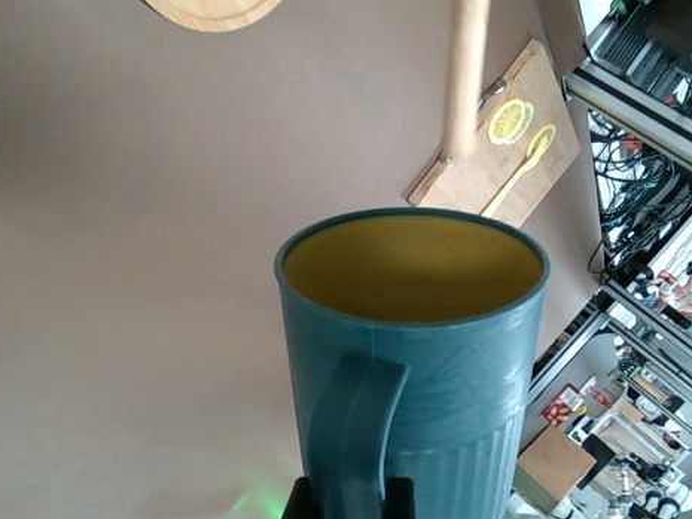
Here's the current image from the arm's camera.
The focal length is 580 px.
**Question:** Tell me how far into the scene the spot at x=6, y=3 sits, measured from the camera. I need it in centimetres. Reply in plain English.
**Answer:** The depth of the spot at x=6, y=3 is 32.3 cm.

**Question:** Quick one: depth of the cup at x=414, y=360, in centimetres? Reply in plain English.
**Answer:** The range from the camera to the cup at x=414, y=360 is 13.2 cm.

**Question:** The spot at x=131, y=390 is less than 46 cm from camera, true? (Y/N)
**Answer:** N

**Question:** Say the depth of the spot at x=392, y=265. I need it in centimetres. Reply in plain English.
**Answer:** In camera coordinates, the spot at x=392, y=265 has a depth of 20.1 cm.

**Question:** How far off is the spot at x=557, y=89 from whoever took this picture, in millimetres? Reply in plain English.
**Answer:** The estimated depth of the spot at x=557, y=89 from the camera is 739 mm.

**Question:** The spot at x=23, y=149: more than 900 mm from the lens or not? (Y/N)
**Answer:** N

